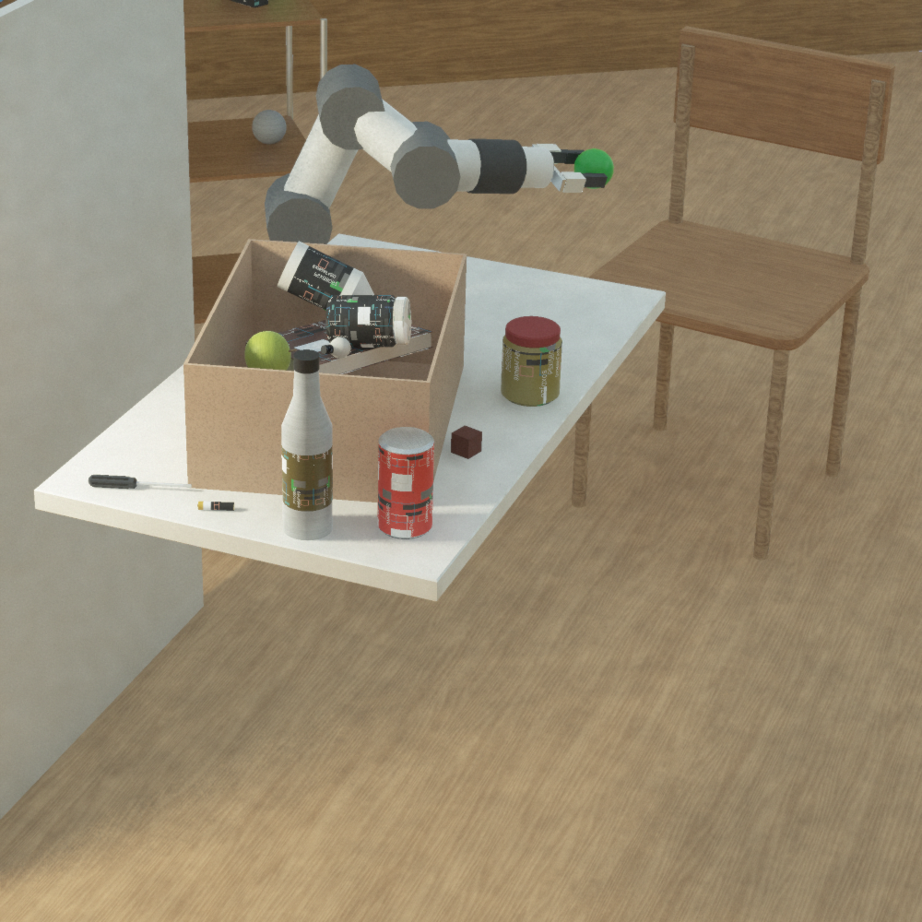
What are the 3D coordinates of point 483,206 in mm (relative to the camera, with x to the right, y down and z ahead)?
(58, -652, 5686)

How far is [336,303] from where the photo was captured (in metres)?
2.83

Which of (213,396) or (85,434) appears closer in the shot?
(213,396)

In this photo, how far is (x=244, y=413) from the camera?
270.6cm

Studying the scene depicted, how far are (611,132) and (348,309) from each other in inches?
137.58

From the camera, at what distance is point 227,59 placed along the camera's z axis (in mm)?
6322

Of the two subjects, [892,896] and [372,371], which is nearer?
[372,371]

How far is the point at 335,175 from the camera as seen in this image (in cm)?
308.0

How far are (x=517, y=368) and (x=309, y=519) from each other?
0.45 metres

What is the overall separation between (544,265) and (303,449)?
282.3 centimetres

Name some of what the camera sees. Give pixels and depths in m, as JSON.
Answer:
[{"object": "jar", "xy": [369, 320], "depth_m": 2.822}, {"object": "screwdriver", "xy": [124, 482], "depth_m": 2.749}]

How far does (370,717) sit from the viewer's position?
3.67m

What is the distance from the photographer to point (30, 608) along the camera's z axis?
336.2cm

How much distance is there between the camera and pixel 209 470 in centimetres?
274.9

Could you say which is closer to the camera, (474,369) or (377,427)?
(377,427)

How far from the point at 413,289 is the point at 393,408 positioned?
0.40m

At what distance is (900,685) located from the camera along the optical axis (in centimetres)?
379.2

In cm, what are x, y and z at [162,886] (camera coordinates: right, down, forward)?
(-43.9, 62.6, 327.2)
